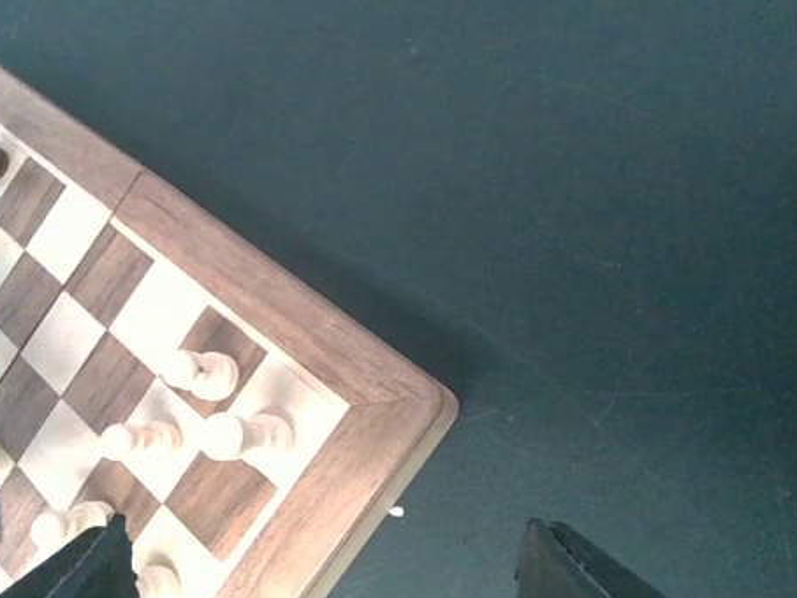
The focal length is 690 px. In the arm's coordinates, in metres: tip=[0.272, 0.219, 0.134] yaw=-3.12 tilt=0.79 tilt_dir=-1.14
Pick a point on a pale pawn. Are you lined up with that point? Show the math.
Pale pawn: pixel (233, 438)
Where the gripper would land if lowered straight down: (480, 532)
Error right in the image ≈ -0.055 m
Error up in the image ≈ 0.025 m
Image right, in the arm's axes = (cos(yaw), sin(yaw)) = (cos(-3.12), sin(-3.12)) = (-1.000, -0.022)
Image up, in the arm's axes = (-sin(yaw), cos(yaw)) = (0.022, -1.000)
Move = error right · image right + error up · image up = -0.055 · (-1.000, -0.022) + 0.025 · (0.022, -1.000) = (0.056, -0.024) m
New position = tip + move = (0.272, 0.219) + (0.056, -0.024) = (0.328, 0.195) m
Distance to move = √(0.056² + (-0.024)²) = 0.061 m
Lined up (within 0.02 m)? 0.061 ≥ 0.02, so no
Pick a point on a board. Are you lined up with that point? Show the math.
Board: pixel (85, 271)
Where the gripper would land if lowered straight down: (480, 532)
Error right in the image ≈ -0.137 m
Error up in the image ≈ 0.093 m
Image right, in the arm's axes = (cos(yaw), sin(yaw)) = (cos(-3.12), sin(-3.12)) = (-1.000, -0.022)
Image up, in the arm's axes = (-sin(yaw), cos(yaw)) = (0.022, -1.000)
Move = error right · image right + error up · image up = -0.137 · (-1.000, -0.022) + 0.093 · (0.022, -1.000) = (0.139, -0.090) m
New position = tip + move = (0.272, 0.219) + (0.139, -0.090) = (0.411, 0.129) m
Distance to move = √(0.139² + (-0.090)²) = 0.166 m
Lined up (within 0.02 m)? 0.166 ≥ 0.02, so no
